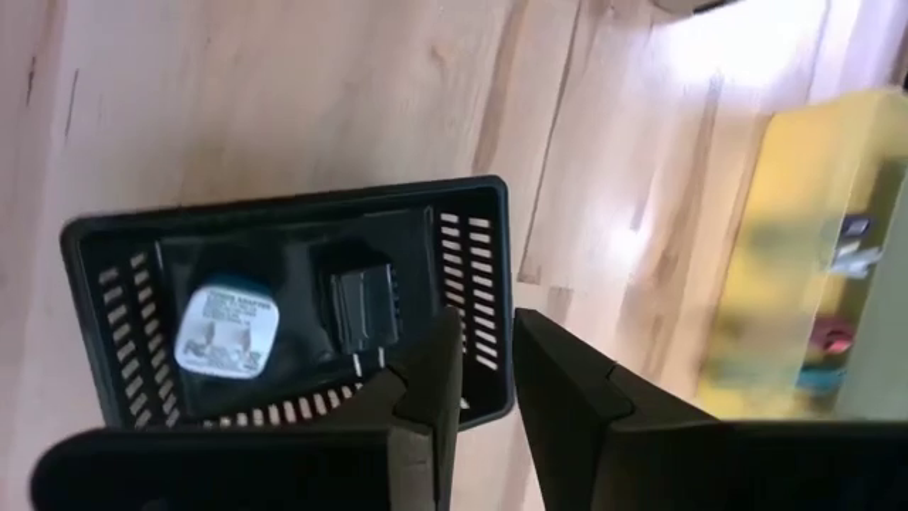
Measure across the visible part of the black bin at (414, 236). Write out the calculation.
Real span ~ 15.6 cm
Opposite edges: (85, 342), (510, 299)
Apparent span = sqrt((510 - 85)**2 + (342 - 299)**2) = 427 px
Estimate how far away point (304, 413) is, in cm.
22.6
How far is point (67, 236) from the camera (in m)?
0.14
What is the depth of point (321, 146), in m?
0.22
